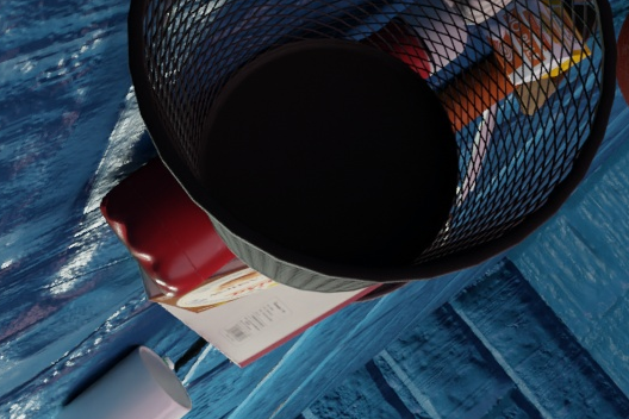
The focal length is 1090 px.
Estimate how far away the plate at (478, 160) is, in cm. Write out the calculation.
Opposite edges: (492, 104), (461, 204)
True span ≈ 10.9 cm
Span in pixels = √((492 - 461)² + (204 - 104)²) = 105 px
Distance from the camera = focal length × true span / span in pixels = 1090 × 10.9 / 105 = 113.2 cm
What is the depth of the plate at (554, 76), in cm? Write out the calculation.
Opposite edges: (563, 2), (529, 114)
True span ≈ 11.4 cm
Span in pixels = √((563 - 529)² + (114 - 2)²) = 117 px
Distance from the camera = focal length × true span / span in pixels = 1090 × 11.4 / 117 = 106.2 cm
